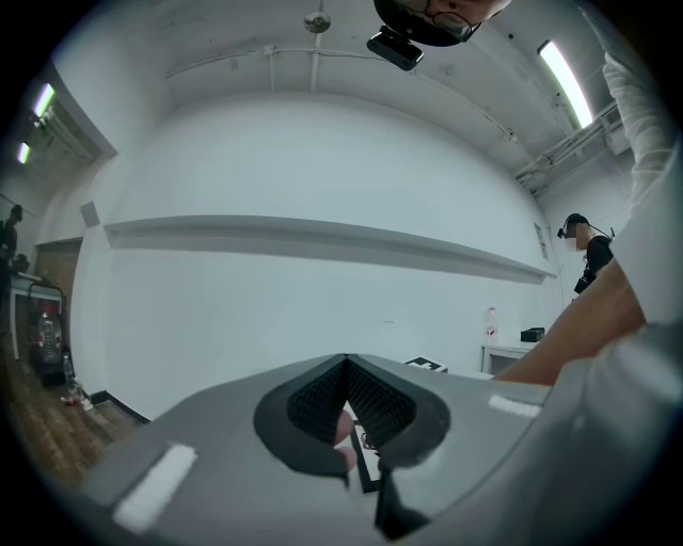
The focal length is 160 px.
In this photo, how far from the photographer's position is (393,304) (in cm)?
87.3

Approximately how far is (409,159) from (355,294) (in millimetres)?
1031

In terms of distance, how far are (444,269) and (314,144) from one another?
3.861 ft

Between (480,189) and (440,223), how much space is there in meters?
0.86

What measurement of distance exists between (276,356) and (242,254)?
0.55 metres

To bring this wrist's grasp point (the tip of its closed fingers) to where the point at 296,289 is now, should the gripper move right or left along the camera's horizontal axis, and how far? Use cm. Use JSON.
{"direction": "left", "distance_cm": 24.6}

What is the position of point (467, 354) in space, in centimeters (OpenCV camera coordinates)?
(89.0, 58.9, 90.8)

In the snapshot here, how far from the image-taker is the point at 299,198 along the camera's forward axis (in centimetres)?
73.5

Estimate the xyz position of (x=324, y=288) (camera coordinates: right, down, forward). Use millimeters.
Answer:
(-95, 82, 819)

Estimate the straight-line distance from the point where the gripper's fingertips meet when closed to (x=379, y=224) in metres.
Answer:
0.76

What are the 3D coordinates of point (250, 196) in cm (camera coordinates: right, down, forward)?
(-46.0, -37.6, 68.8)

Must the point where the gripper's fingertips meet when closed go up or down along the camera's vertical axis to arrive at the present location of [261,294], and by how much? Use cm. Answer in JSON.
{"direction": "down", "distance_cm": 5.8}

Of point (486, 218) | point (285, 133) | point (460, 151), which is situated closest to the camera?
point (285, 133)

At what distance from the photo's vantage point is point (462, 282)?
1.01 metres

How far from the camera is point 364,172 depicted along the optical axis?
855mm

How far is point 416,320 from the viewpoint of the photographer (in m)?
0.88

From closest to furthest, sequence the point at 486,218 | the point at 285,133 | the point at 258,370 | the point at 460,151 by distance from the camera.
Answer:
1. the point at 258,370
2. the point at 285,133
3. the point at 486,218
4. the point at 460,151

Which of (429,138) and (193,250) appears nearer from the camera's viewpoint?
(193,250)

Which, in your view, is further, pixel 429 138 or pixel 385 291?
pixel 429 138

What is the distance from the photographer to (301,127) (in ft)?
2.81

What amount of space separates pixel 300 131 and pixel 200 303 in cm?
120.4

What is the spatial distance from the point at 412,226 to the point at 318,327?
2.415ft

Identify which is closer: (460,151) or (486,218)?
(486,218)

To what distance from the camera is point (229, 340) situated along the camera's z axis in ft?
2.19

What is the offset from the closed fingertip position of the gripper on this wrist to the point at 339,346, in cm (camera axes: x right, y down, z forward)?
(-2.6, 32.0, 66.3)

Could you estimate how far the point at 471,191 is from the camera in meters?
1.07

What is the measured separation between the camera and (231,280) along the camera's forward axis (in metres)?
0.73
